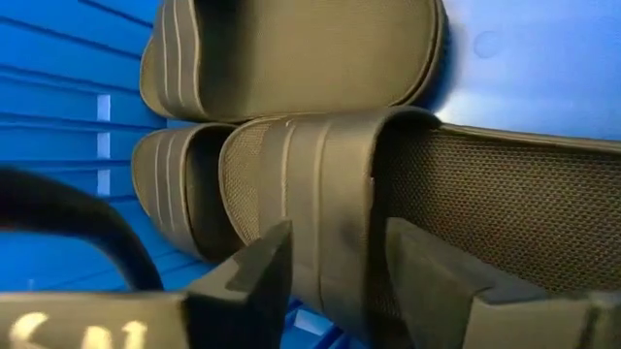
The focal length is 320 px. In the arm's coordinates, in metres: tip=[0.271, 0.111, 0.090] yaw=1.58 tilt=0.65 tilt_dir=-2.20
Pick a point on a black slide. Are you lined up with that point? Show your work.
Black slide: pixel (330, 204)
Where the gripper would land if lowered vertically: (345, 231)
Gap right in the image ≈ -0.007 m
Gap up in the image ≈ 0.009 m
Image right, in the arm's axes = (cos(yaw), sin(yaw)) = (cos(1.58), sin(1.58)) = (-0.009, 1.000)
Image up, in the arm's axes = (-sin(yaw), cos(yaw)) = (-1.000, -0.009)
Move = gap right × image right + gap up × image up = -0.007 × (-0.009, 1.000) + 0.009 × (-1.000, -0.009) = (-0.009, -0.007) m
New position = tip + move = (0.271, 0.111) + (-0.009, -0.007) = (0.262, 0.104) m
Length of the move = √((-0.009)² + (-0.007)²) = 0.011 m
Lined up (within 0.02 m)? 0.011 < 0.02, so yes
